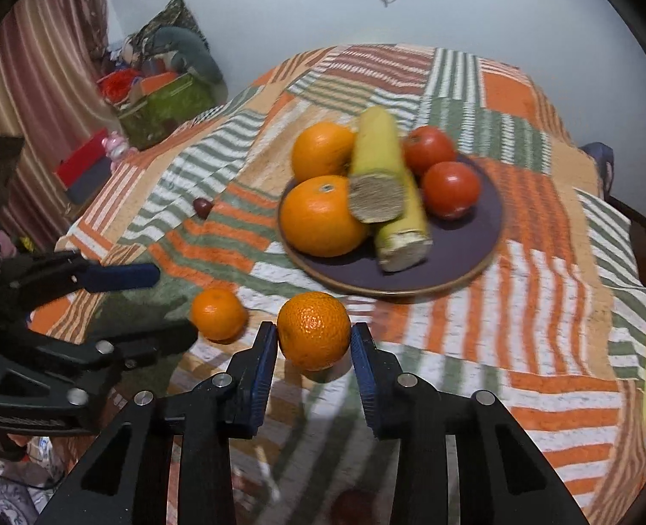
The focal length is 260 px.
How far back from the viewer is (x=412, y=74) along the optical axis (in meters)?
0.380

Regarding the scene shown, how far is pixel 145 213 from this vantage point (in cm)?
28.4

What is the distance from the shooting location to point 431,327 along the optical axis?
14.0cm

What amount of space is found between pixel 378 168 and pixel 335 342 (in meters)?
0.096

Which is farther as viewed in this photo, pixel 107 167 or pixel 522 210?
pixel 107 167

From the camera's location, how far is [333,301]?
4.68 inches

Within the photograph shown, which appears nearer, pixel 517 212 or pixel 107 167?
pixel 517 212

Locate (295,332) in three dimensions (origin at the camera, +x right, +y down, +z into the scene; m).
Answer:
(-0.011, 0.029, 0.108)

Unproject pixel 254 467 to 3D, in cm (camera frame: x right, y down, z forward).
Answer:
(-3.3, 10.1, 9.9)

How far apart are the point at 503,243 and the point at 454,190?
0.186 feet

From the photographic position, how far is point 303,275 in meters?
0.182

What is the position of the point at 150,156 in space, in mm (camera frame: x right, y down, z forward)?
(-257, -162, 312)

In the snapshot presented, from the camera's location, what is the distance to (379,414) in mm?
66

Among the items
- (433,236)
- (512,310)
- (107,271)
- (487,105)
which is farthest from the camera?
(487,105)

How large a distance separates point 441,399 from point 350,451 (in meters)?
0.067

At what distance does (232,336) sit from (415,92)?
434 millimetres

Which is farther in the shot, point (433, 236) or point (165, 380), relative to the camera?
point (433, 236)

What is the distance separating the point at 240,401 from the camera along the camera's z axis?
6.9cm

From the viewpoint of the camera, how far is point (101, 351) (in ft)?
0.229

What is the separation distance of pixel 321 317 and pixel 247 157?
0.224 m

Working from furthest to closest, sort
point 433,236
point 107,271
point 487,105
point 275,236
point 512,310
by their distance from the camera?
1. point 487,105
2. point 275,236
3. point 433,236
4. point 512,310
5. point 107,271

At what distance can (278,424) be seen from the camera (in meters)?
0.118

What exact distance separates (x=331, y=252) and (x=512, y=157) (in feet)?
1.028
